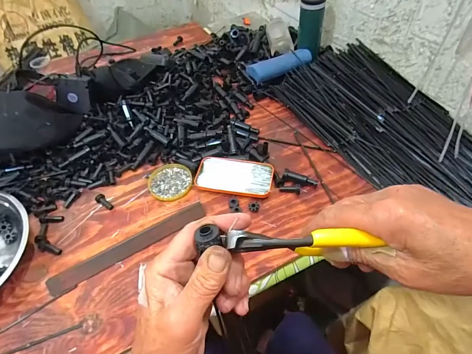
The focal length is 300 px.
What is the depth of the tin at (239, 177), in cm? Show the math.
Edge pixels: (196, 172), (272, 181)
True span ≈ 14.6 cm
Apparent span = √((272 − 196)² + (181 − 172)²) = 77 px
Depth = focal length × true span ÷ apparent span = 300 × 14.6 ÷ 77 = 56.9 cm
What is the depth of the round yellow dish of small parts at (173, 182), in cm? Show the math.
Edge pixels: (147, 182), (192, 182)
True span ≈ 8.9 cm
Apparent span = 192 − 147 = 45 px
Depth = focal length × true span ÷ apparent span = 300 × 8.9 ÷ 45 = 59.3 cm
